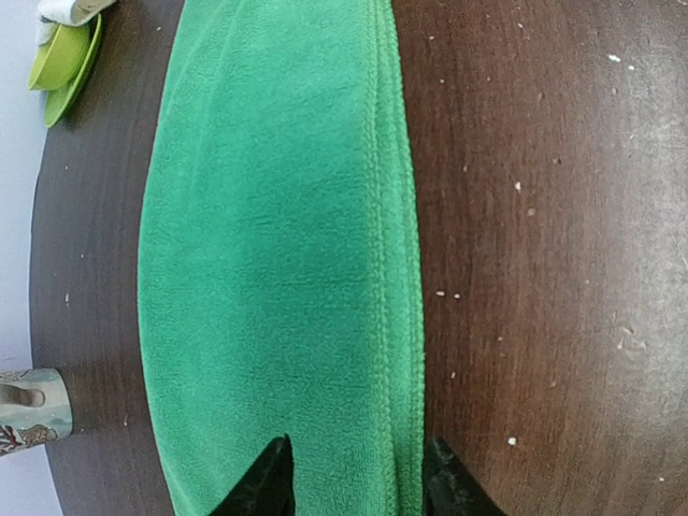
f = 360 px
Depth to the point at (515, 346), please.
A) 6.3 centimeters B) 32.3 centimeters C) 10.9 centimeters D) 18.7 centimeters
C
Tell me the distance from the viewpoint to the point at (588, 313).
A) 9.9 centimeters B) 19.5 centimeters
A
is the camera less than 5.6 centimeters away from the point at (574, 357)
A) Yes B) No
B
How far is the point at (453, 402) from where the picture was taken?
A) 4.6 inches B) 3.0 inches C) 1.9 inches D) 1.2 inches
A
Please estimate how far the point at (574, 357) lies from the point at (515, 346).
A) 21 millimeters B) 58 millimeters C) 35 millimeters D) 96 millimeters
A
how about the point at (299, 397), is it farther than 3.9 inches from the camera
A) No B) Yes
B
